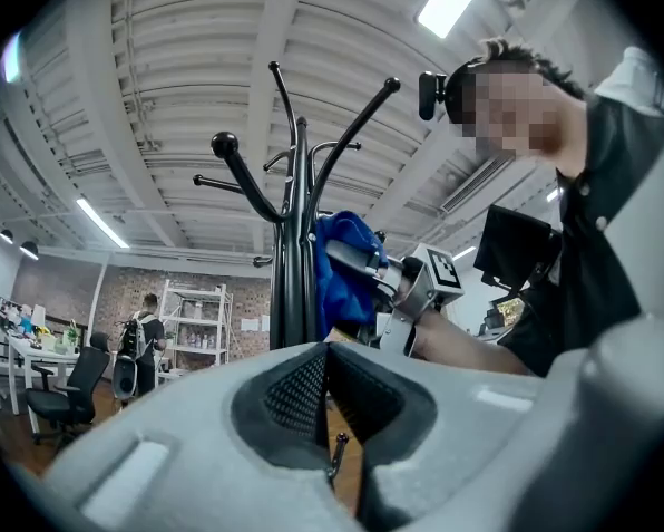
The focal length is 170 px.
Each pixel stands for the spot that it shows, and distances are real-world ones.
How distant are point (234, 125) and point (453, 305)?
20.760 ft

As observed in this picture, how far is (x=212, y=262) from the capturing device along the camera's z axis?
3.081 m

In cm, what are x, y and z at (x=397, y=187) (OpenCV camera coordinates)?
(90.3, -107.2, 210.0)

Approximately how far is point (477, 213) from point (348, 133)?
134.78 inches

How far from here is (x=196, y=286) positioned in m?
2.838

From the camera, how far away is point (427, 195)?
7.943ft

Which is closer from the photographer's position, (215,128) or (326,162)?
(326,162)

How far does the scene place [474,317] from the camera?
3889 mm

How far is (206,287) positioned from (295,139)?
3667 millimetres

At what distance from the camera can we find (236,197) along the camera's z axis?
216.7 cm

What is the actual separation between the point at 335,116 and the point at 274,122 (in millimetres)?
611

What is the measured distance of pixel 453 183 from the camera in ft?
7.042

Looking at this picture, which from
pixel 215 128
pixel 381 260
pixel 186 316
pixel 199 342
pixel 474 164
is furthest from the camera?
pixel 186 316

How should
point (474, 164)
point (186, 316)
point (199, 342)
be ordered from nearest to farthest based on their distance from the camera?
point (474, 164) < point (199, 342) < point (186, 316)

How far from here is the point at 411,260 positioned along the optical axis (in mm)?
201

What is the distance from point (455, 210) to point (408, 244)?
145.4cm

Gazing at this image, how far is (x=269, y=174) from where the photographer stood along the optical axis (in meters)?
1.899

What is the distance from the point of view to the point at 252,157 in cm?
138.7

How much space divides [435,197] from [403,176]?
966 millimetres

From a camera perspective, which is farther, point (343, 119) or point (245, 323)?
point (245, 323)

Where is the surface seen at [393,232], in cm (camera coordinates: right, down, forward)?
(131.9, -70.9, 341.6)

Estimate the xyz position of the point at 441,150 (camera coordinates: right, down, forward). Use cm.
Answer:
(120.9, -125.8, 141.7)

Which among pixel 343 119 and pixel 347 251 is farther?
pixel 343 119
